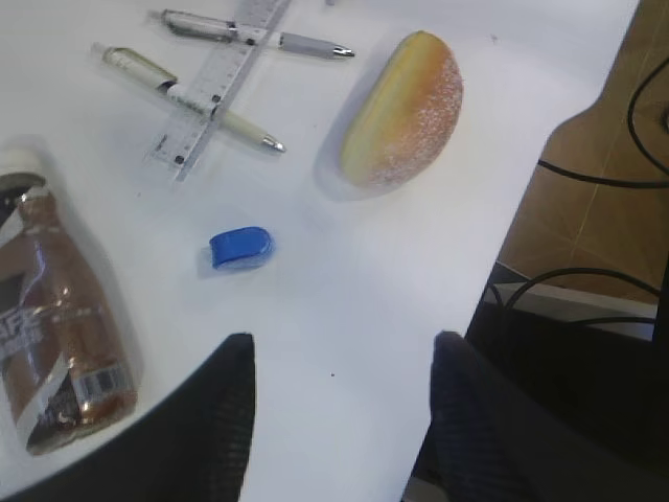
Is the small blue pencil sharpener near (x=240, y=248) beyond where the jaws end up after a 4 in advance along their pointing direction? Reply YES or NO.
YES
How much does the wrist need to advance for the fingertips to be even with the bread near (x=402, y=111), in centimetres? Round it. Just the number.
23
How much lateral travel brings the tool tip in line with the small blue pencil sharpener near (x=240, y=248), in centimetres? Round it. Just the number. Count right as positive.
-6
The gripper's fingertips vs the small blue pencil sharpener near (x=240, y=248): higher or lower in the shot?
lower
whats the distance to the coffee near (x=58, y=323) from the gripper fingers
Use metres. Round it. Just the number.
0.20
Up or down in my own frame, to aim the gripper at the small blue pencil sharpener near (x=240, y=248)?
down
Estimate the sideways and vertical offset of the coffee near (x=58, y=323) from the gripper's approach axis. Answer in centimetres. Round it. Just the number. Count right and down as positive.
[-14, 6]
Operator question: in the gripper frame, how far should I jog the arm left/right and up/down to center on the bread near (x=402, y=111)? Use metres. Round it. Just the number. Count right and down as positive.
[0.04, -0.03]
